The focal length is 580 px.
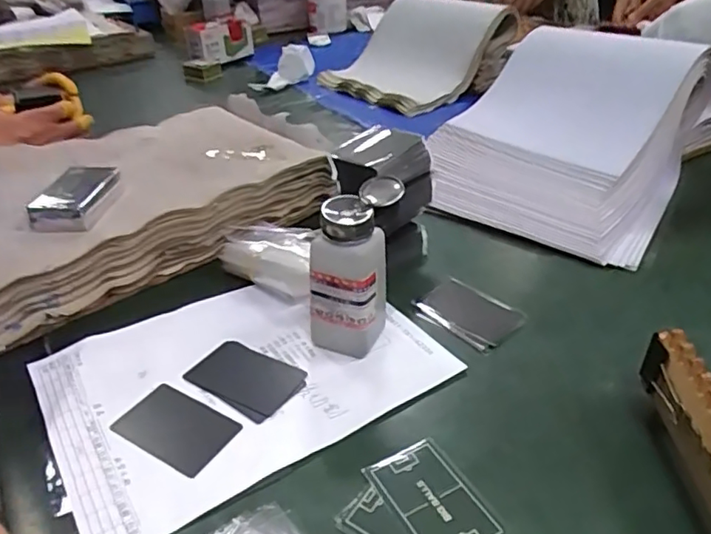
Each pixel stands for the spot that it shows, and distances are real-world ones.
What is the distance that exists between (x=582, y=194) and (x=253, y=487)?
488mm

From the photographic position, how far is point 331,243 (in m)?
0.439

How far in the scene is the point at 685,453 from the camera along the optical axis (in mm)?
366

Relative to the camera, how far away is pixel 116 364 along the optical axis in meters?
0.478

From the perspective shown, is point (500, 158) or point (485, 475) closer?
point (485, 475)

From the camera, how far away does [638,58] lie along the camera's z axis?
2.658ft

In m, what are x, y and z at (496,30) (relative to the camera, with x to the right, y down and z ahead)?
(0.260, -0.435, 1.073)

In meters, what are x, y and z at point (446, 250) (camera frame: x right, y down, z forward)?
(0.100, -0.018, 0.634)

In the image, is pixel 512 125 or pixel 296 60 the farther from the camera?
pixel 296 60

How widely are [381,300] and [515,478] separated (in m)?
0.196

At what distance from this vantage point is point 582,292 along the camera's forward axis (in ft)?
1.877

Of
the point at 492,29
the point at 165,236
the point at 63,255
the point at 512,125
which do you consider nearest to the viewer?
the point at 63,255

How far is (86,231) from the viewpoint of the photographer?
0.546 metres

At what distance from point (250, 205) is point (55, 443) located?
304 millimetres

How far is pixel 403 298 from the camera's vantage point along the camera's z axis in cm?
55.1

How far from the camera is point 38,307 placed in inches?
19.84

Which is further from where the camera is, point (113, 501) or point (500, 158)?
point (500, 158)

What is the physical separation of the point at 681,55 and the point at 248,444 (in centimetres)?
76.5

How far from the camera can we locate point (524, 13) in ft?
4.849

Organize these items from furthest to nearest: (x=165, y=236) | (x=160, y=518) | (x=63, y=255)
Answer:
(x=165, y=236) → (x=63, y=255) → (x=160, y=518)

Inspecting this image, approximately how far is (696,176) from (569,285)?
33.8 centimetres

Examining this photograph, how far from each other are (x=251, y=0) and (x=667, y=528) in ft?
5.857

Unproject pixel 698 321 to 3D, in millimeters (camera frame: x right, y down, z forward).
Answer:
(322, 51, 539)
